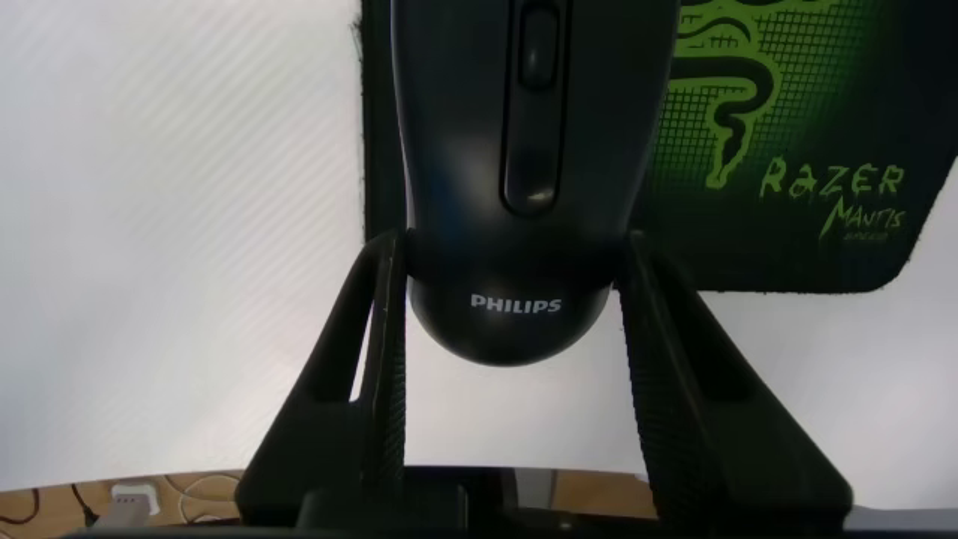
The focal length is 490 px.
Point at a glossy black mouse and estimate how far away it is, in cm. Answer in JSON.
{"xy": [515, 135], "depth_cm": 9.5}
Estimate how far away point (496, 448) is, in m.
0.280
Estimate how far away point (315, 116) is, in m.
0.197
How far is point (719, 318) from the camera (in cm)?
25.6
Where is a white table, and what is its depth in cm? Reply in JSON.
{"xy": [181, 225], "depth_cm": 21.0}
